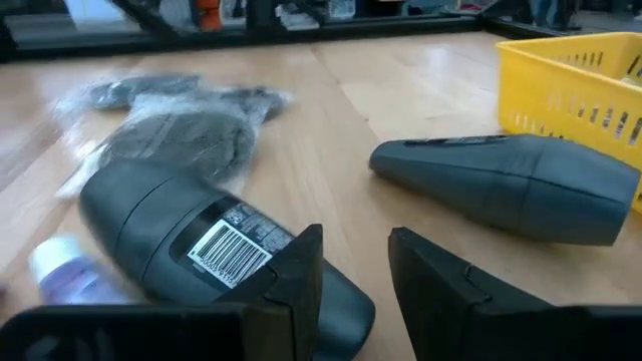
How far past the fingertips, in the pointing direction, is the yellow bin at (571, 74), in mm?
Approximately 72 mm
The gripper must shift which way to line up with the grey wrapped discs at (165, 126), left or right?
Left
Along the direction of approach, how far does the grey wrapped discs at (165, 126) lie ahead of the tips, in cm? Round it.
Approximately 11 cm
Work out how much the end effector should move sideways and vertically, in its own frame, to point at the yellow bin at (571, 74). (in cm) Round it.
11 cm to the right, 5 cm up
